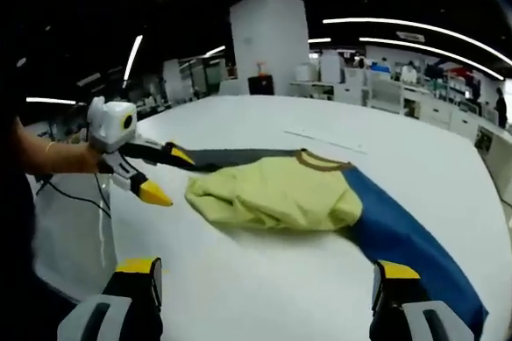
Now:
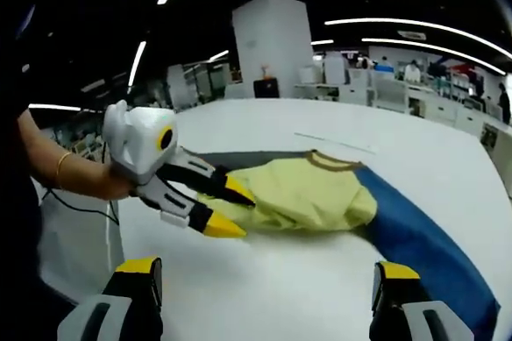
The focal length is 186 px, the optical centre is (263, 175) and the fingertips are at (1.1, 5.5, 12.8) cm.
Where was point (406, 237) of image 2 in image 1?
[391, 240]
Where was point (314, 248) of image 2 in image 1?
[299, 247]
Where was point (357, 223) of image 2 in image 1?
[341, 223]
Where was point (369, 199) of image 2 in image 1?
[355, 200]
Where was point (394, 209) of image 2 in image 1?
[380, 211]
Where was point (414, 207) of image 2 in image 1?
[401, 209]
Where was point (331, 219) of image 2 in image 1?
[316, 219]
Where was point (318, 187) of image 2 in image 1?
[305, 186]
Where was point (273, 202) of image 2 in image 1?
[258, 201]
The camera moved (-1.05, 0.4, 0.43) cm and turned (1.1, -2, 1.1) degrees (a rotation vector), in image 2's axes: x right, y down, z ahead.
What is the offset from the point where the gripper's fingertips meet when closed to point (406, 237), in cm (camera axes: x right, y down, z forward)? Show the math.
Same point in image 1: (391, 240)
Lens distortion: too large to triangulate
Depth ~ 19.5 cm
Right of the camera ~ 20.1 cm
Down from the camera ~ 8.8 cm
Offset = (right, down, depth) - fingertips = (20.1, 8.8, 19.5) - (1.1, 5.5, 12.8) = (19.0, 3.3, 6.7) cm
Between the fingers? no
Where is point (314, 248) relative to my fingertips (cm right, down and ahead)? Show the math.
Same point in image 1: (299, 247)
Lens distortion: small
Without the rotation = (299, 247) rotated by (-1.1, 2, -1.1) degrees = (308, 251)
Shift in x = 308 - 314 = -6 px, too small to triangulate
Depth ~ 22.9 cm
Right of the camera ~ 6.7 cm
Down from the camera ~ 9.7 cm
Offset = (right, down, depth) - fingertips = (6.7, 9.7, 22.9) - (1.1, 5.5, 12.8) = (5.6, 4.2, 10.1) cm
Between the fingers? no
